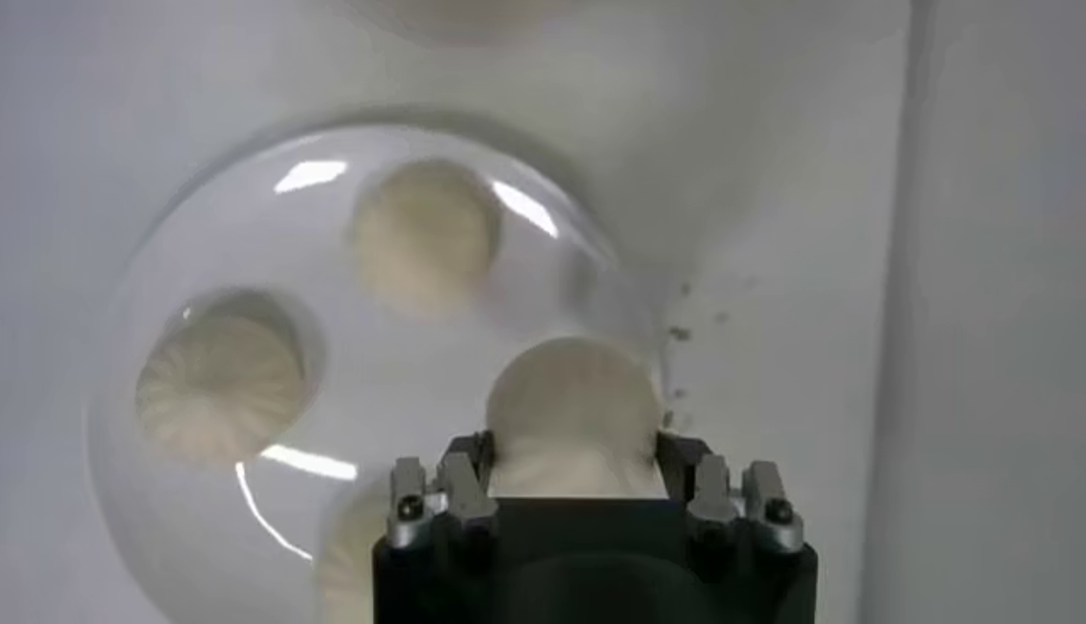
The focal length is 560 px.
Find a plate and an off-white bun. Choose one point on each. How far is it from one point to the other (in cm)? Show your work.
Plate: pixel (216, 529), depth ≈ 32.2 cm
Off-white bun: pixel (221, 390), depth ≈ 28.4 cm
Difference across the image ≈ 9.0 cm
Depth difference = 32.2 − 28.4 = 3.8 cm
Straight-line distance = √(difference across the image² + depth difference²) = √(9.0² + 3.8²) = 9.8 cm
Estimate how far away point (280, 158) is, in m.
0.323
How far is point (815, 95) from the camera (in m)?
0.399
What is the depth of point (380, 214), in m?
0.337
